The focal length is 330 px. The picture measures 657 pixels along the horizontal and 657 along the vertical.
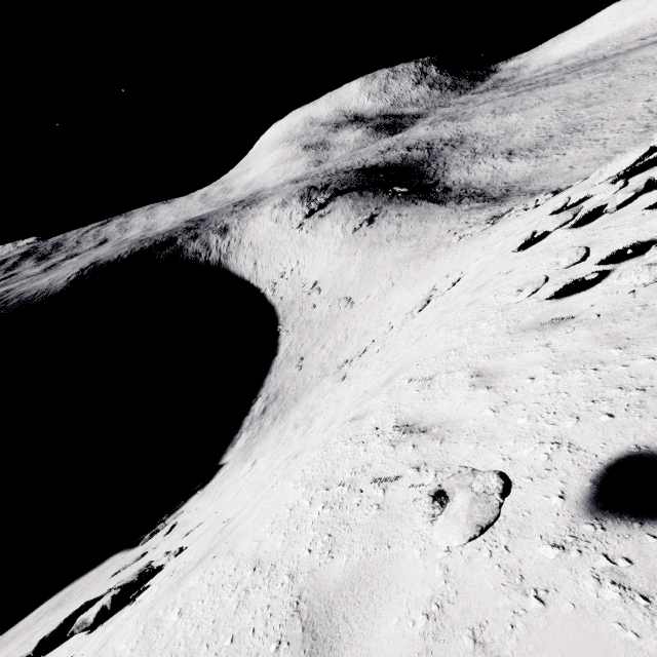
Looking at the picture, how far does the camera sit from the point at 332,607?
7.55 ft

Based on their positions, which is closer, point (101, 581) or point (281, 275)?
point (101, 581)

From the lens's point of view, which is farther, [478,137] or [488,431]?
[478,137]

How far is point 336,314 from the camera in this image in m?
42.0

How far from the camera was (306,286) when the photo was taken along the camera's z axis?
53.5 m

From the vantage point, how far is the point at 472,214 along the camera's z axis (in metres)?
40.1

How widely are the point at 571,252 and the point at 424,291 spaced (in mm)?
22723

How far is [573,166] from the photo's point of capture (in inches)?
1761

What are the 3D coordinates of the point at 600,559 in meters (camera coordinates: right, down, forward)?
(1.32, 1.13, 1.60)

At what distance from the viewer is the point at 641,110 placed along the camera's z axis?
49.2m

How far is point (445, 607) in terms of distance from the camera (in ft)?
6.04

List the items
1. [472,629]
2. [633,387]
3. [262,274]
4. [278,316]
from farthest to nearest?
[262,274]
[278,316]
[633,387]
[472,629]

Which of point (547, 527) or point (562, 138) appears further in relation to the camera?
point (562, 138)

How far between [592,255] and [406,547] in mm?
5695

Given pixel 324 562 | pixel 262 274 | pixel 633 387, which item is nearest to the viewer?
pixel 633 387

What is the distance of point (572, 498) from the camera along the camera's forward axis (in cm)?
196

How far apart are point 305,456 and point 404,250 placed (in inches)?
1544

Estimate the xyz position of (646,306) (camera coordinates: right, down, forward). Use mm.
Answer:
(3160, -220, 3268)

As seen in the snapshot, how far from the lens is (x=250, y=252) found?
64.9m

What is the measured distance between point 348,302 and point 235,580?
39.4 metres

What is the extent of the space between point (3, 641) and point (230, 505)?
13.3m

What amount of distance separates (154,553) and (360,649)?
59.0 ft

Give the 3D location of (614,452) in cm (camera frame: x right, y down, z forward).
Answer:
(180, 78, 207)
